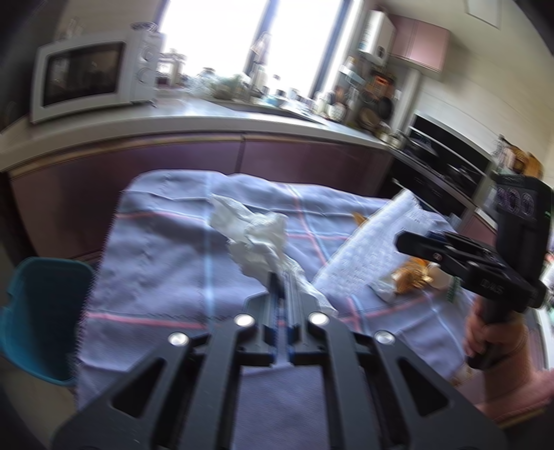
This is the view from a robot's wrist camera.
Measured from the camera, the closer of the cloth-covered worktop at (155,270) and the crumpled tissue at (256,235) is the crumpled tissue.
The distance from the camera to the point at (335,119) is 158.9 cm.
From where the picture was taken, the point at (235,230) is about 13.9 cm away.
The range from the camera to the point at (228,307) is 18.7 cm.
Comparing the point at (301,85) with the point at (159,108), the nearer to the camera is the point at (159,108).
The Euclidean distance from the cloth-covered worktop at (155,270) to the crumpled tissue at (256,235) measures 13.9 cm.
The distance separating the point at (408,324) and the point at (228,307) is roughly 23.6 cm.
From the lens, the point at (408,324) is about 23.0 cm away.
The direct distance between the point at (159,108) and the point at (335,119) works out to 146.8 cm.
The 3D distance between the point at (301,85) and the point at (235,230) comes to 173.7 cm.
